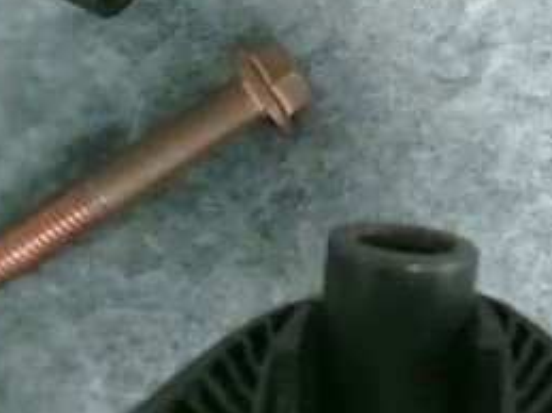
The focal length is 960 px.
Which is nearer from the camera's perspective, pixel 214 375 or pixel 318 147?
pixel 214 375

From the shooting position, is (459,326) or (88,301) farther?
(88,301)

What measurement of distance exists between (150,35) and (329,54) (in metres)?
0.04

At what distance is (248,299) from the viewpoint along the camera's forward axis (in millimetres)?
195

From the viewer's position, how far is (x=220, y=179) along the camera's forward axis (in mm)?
200

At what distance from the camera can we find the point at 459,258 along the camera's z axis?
123 mm

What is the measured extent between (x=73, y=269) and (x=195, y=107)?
0.130ft

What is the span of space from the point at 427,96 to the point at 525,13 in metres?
0.03

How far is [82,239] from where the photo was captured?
201mm

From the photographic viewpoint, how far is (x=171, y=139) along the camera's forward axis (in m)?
0.20

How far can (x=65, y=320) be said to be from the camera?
199 millimetres

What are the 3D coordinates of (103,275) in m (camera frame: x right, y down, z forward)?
(-0.033, 0.013, 0.199)

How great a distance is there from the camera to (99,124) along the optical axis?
205mm

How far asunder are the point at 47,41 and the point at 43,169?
27mm

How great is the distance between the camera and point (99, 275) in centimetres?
20.0

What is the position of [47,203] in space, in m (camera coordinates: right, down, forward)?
(-0.043, -0.001, 0.196)

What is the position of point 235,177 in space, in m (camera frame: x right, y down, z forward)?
(-0.008, -0.006, 0.200)

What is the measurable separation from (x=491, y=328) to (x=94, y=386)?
9.8 cm

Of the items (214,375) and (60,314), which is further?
(60,314)

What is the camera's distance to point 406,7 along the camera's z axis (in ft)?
0.66

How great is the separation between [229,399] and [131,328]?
88 mm
